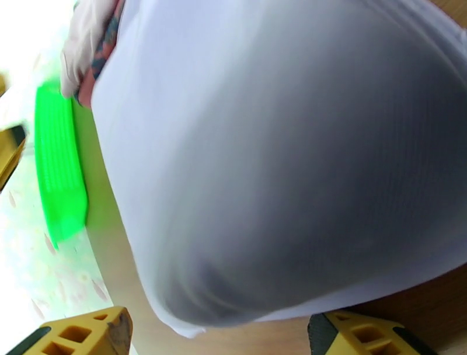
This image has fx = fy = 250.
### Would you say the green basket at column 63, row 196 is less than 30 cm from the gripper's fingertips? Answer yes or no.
No.

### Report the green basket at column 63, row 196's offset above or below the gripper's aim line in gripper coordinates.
9.1 cm down.

